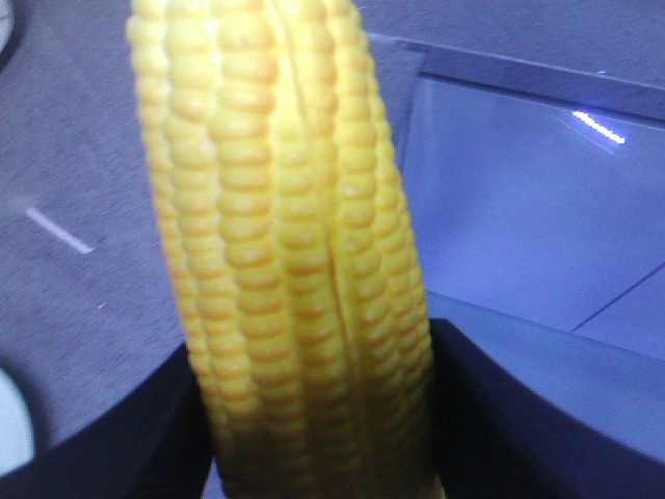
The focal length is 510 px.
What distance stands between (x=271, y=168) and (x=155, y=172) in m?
0.021

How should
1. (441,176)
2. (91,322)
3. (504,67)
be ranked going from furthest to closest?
(441,176) → (504,67) → (91,322)

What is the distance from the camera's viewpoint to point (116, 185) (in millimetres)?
487

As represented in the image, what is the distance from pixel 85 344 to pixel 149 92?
38.8cm

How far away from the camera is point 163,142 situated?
0.084 metres

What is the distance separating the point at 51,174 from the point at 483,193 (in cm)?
56.1

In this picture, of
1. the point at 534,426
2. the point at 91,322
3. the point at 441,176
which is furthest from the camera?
the point at 441,176

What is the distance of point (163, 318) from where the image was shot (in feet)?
1.381

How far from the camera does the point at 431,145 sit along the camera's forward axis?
2.261 ft

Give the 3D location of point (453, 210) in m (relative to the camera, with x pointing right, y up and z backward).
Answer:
(0.219, 0.032, -0.828)

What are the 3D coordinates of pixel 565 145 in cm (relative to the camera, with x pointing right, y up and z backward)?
(28.9, 9.9, -60.1)

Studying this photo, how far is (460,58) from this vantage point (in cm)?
52.8

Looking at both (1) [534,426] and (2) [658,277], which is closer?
(1) [534,426]

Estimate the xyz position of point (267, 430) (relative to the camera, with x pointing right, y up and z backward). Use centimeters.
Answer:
(-0.9, -3.5, -9.1)

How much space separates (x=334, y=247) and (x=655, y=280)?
3.034ft

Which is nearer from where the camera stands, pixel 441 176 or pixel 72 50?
pixel 72 50

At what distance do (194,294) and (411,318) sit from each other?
4.0 cm

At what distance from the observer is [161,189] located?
0.087 metres

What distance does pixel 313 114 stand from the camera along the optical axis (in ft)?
0.271

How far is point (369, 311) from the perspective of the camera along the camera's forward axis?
0.296 feet

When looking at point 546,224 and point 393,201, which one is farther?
point 546,224

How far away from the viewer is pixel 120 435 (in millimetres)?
76

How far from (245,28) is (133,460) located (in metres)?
0.063
